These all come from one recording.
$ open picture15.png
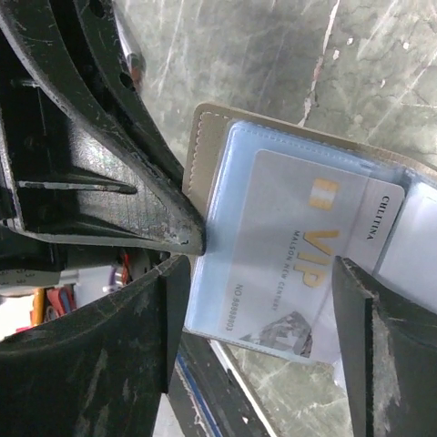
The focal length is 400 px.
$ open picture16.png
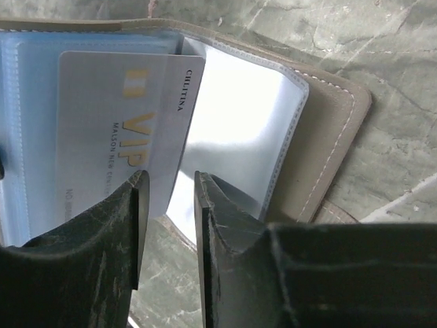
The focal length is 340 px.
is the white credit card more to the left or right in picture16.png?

left

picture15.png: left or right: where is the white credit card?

right

